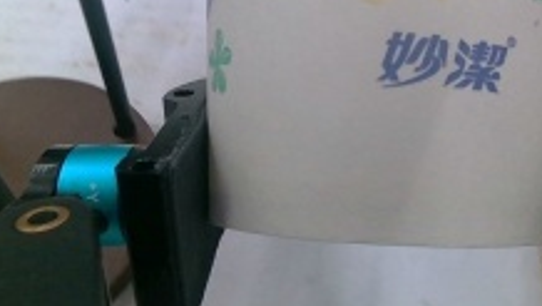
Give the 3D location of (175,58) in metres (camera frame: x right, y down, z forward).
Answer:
(-0.044, -0.044, 0.255)

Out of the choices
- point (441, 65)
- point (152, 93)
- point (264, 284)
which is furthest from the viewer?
point (152, 93)

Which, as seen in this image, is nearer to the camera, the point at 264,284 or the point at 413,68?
the point at 413,68

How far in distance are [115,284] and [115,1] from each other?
0.148 metres

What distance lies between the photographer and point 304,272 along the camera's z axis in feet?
0.660

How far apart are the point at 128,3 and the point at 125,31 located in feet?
0.065

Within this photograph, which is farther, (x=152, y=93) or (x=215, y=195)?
(x=152, y=93)

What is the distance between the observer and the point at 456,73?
6.5 centimetres

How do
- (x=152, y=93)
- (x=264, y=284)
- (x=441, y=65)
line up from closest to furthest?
(x=441, y=65)
(x=264, y=284)
(x=152, y=93)

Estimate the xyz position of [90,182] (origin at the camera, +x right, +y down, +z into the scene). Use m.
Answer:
(-0.025, 0.004, 0.079)

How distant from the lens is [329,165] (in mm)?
72

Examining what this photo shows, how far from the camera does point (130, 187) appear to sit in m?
0.071

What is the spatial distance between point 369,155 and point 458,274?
0.150 metres

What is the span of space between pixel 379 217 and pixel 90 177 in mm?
41

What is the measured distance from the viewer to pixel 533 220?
7.3 cm

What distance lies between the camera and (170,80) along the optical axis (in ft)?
0.813

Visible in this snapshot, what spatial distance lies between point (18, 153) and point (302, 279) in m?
0.116

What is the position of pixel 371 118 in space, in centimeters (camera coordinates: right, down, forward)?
(1.3, -0.4, 6.8)

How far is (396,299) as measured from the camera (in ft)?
0.642

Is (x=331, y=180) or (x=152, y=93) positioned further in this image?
(x=152, y=93)

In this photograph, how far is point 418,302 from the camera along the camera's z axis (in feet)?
0.641

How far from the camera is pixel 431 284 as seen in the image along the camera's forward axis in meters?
0.199
